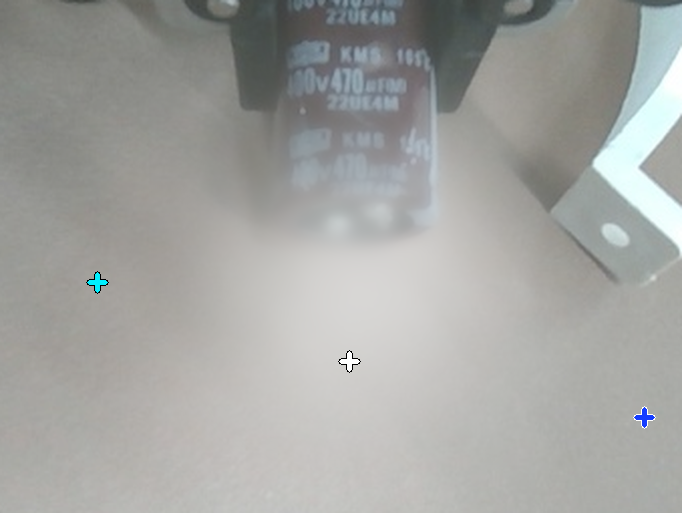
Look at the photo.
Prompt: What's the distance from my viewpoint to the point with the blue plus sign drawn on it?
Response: 16.8 centimeters

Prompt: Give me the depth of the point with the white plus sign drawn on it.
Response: 15.8 centimeters

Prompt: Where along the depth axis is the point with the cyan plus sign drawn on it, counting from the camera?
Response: 15.2 centimeters

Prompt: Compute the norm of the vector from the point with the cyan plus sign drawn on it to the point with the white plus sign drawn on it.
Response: 5.3 centimeters

